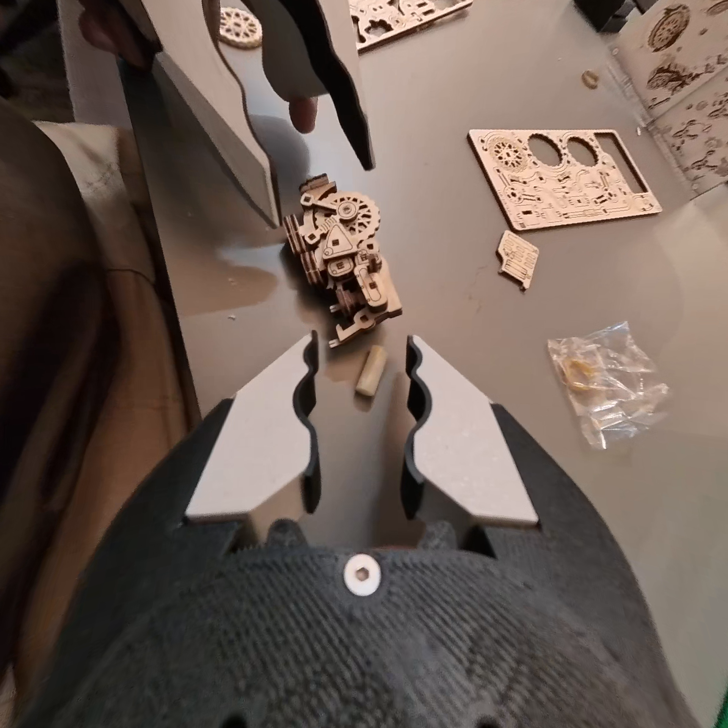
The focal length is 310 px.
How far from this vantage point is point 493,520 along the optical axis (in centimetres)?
6.2

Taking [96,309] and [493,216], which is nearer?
[96,309]

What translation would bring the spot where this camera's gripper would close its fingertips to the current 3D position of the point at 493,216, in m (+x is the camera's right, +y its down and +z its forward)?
(0.091, -0.090, 0.062)

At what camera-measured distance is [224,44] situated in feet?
0.658

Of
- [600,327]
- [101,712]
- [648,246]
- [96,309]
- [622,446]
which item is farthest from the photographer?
[648,246]

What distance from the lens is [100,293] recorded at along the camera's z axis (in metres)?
0.158

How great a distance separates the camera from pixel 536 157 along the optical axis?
0.247m

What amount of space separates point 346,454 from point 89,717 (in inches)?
4.32

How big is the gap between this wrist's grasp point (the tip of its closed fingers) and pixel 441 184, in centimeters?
13.5

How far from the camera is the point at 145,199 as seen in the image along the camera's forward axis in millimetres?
217

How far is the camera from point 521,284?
0.203 metres

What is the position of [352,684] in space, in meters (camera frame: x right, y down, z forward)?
(-0.002, 0.041, 0.039)

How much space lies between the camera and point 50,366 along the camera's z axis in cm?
13.2

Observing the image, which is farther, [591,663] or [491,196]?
[491,196]

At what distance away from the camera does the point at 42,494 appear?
0.429 ft

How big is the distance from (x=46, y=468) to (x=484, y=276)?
245 mm

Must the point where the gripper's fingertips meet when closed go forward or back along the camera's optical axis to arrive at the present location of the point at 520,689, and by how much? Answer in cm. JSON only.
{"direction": "back", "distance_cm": 11.4}

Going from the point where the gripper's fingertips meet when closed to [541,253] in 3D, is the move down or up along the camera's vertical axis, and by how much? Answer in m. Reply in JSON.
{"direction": "up", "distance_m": 0.064}

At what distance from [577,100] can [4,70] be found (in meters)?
1.515

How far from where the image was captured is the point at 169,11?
0.099m

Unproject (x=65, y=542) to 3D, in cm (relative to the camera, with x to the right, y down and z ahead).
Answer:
(-14.7, 8.8, 15.0)

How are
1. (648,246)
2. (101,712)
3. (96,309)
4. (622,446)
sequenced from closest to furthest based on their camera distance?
1. (101,712)
2. (96,309)
3. (622,446)
4. (648,246)

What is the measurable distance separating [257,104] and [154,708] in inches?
10.24

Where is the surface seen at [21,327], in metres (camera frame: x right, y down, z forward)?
(-0.134, -0.014, 0.119)

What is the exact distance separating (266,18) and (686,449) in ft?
1.103

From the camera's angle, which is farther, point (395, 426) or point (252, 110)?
point (252, 110)

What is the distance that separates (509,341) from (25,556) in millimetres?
258
